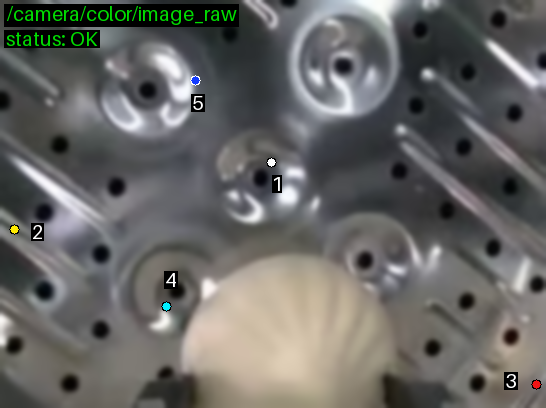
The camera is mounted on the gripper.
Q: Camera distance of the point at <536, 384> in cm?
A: 26.7 centimetres
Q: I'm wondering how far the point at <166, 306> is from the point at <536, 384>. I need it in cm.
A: 14.9 centimetres
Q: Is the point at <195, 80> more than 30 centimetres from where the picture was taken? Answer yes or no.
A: no
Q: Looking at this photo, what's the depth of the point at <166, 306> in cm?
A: 24.6 centimetres
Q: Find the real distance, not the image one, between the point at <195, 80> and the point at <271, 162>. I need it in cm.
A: 4.0 centimetres
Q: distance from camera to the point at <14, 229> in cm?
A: 23.8 centimetres
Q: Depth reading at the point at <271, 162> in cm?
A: 25.1 centimetres
